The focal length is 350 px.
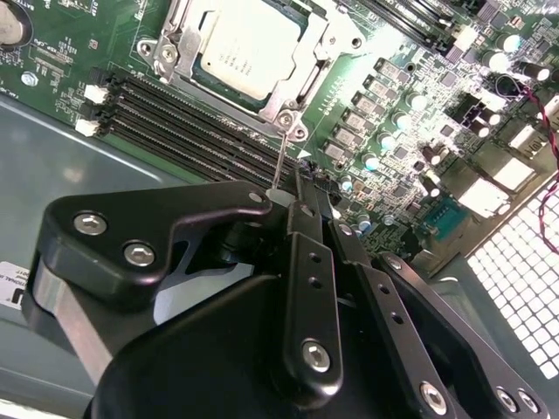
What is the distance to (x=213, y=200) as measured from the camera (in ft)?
0.330

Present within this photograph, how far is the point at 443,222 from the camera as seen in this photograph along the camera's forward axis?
0.725ft

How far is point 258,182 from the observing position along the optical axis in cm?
21.7

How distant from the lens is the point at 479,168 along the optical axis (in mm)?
197

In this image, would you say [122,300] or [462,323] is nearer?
[122,300]

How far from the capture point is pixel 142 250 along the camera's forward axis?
72 mm

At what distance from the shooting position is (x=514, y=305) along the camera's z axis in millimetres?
163

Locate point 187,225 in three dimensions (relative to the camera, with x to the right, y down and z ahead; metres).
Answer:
(-0.023, 0.005, 0.088)

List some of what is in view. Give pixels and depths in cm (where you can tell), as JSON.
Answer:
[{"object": "thin wire locking lever", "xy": [281, 153]}, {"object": "cpu cover", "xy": [325, 39], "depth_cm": 17.1}]

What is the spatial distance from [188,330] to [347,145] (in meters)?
0.160

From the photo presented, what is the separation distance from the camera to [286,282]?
84 millimetres

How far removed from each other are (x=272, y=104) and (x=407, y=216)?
0.117m

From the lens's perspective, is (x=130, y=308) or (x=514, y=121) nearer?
(x=130, y=308)

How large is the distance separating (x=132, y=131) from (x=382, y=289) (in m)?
0.169

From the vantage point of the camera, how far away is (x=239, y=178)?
0.710ft

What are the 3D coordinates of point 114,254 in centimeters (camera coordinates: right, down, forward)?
(-3.2, 0.9, 6.8)

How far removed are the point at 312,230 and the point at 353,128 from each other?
0.099 m
